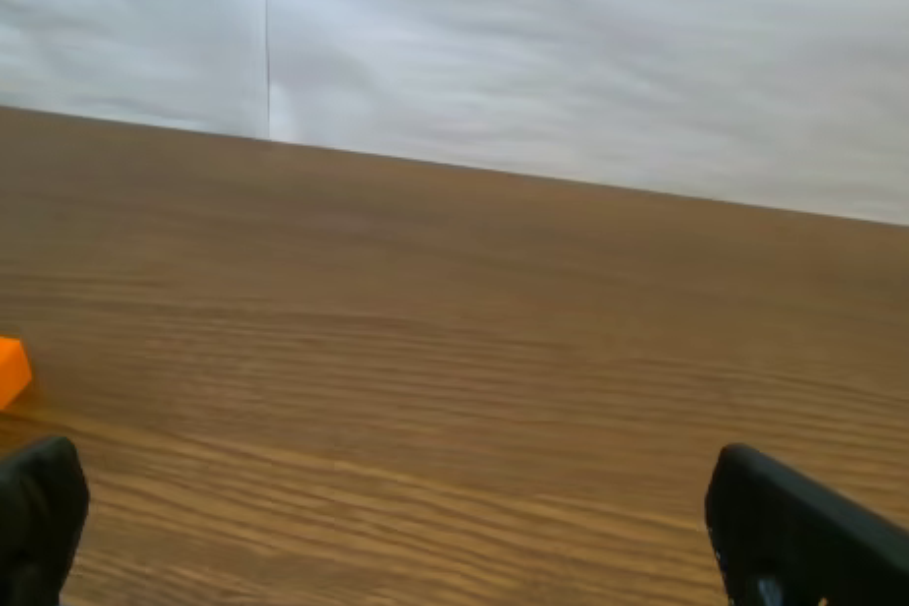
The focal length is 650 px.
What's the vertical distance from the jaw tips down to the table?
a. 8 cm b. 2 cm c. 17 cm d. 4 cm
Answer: c.
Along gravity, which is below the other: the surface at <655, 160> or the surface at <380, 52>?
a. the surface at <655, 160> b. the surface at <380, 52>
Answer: a.
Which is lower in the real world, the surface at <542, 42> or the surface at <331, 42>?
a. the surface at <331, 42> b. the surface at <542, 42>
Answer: a.
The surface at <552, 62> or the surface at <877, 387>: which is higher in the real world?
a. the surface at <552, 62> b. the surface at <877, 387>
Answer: a.
